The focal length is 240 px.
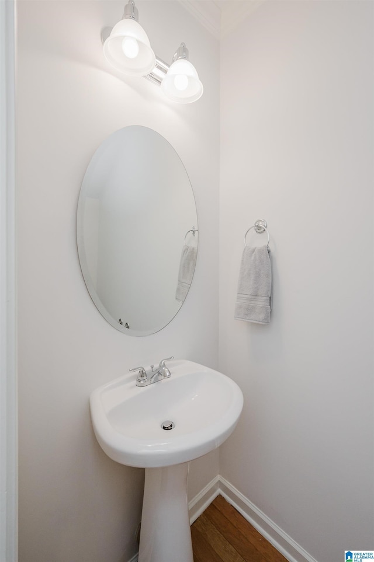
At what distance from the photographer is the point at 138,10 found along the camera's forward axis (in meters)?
1.03

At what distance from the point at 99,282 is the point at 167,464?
0.63m

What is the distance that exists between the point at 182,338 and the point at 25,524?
32.9 inches

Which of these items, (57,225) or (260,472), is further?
(260,472)

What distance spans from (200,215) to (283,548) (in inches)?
66.5

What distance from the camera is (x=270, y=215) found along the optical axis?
1.19 m

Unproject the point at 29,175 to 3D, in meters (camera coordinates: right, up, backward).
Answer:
(-0.50, 0.33, -0.76)

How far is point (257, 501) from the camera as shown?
1.27 metres

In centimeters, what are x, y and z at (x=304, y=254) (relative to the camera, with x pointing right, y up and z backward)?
(52, 12, -107)

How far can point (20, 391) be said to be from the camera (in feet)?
2.46

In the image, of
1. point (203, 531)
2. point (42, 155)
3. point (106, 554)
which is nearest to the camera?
point (42, 155)

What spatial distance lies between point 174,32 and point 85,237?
1.13 meters

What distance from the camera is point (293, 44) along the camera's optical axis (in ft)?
3.57

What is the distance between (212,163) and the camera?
1.39 meters

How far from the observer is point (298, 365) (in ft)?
3.60

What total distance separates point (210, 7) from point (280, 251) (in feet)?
4.57

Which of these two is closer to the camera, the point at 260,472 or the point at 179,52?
the point at 179,52

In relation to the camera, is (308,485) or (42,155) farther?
(308,485)

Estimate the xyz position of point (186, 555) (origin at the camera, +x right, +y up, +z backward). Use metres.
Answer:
(0.00, -1.05, -0.92)

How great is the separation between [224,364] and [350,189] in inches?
42.6

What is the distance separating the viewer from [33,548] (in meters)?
0.78

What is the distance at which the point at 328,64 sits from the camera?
972mm

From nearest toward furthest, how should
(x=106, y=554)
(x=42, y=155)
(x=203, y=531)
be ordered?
(x=42, y=155)
(x=106, y=554)
(x=203, y=531)
